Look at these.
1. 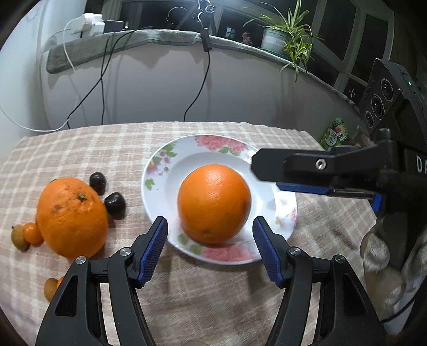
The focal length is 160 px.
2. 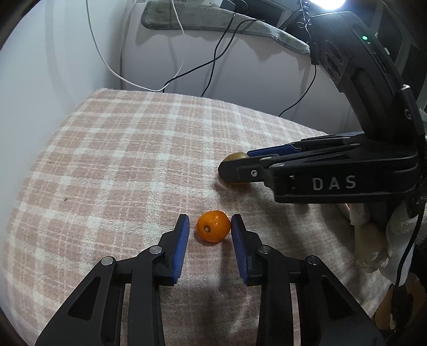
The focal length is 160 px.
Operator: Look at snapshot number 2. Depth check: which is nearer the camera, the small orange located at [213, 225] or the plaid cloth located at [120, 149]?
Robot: The small orange
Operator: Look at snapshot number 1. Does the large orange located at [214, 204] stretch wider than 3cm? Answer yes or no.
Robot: Yes
